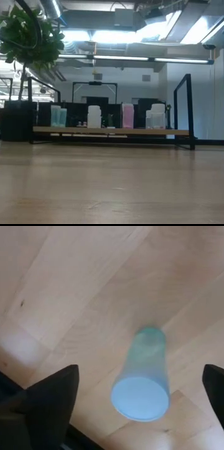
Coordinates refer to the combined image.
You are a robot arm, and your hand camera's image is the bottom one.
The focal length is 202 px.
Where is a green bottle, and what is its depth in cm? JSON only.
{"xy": [144, 375], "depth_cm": 8.6}
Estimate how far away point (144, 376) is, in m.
0.085
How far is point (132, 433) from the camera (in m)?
0.188
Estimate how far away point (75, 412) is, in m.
0.191
